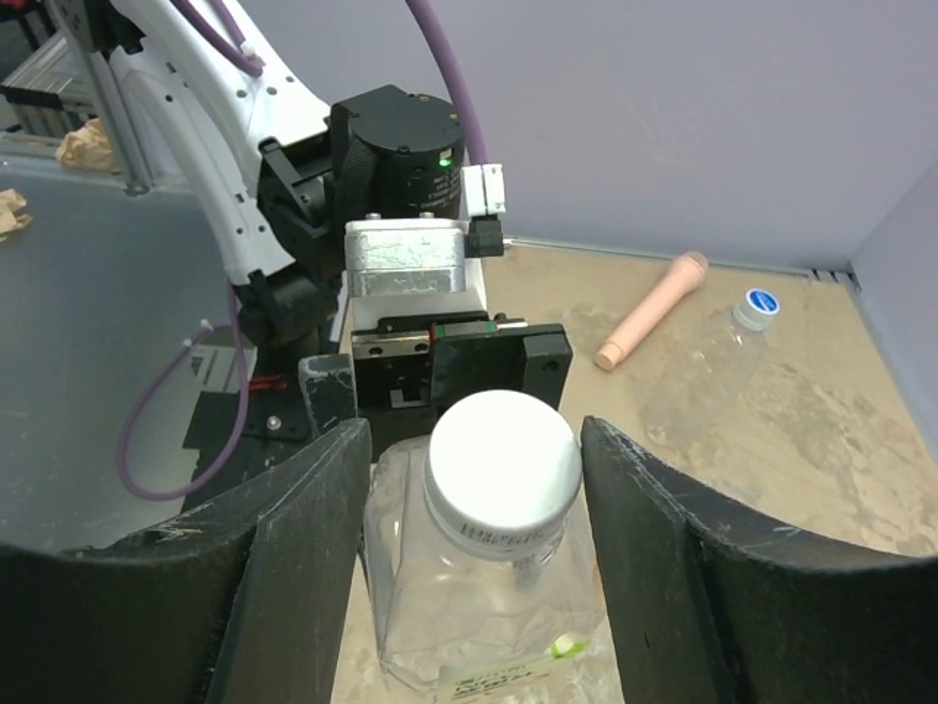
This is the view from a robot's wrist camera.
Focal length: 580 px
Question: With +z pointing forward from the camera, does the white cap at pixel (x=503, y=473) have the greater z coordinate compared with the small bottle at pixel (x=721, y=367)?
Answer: no

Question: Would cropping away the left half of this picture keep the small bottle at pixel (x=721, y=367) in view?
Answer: yes

